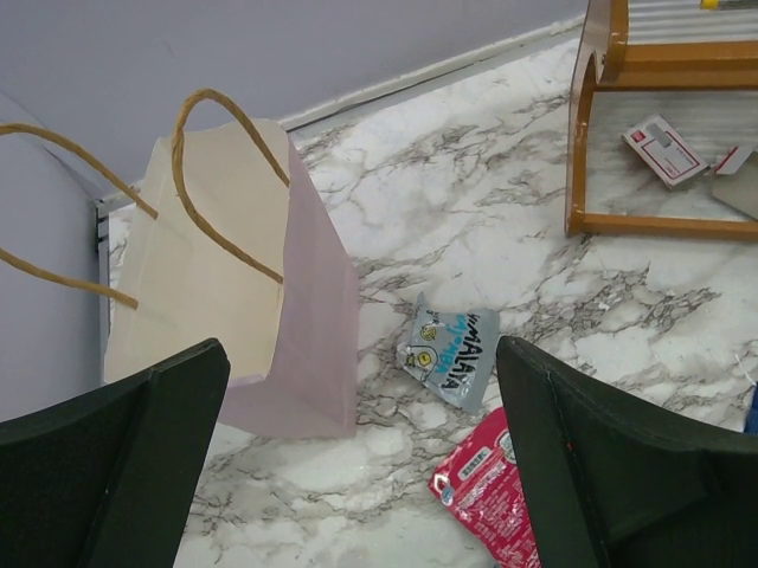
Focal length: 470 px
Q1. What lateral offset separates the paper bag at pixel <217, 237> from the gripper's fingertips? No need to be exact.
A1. Left by 6 cm.

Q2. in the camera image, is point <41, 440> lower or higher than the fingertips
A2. Lower.

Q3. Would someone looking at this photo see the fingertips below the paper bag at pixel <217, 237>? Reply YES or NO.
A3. YES.

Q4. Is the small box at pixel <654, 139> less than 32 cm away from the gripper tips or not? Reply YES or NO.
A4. NO.

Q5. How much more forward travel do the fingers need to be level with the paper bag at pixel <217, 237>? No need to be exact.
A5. 5 cm.

